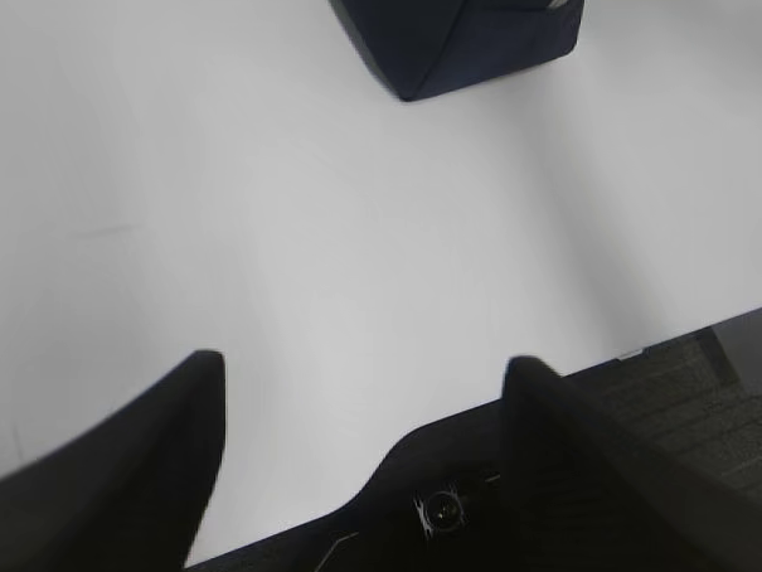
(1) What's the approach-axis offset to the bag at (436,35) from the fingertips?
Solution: about 31.3 centimetres
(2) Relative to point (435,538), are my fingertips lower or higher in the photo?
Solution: higher
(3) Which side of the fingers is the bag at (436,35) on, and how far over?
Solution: right 4.4 centimetres
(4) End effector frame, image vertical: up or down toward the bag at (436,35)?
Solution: up
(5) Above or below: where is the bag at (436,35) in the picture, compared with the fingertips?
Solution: above
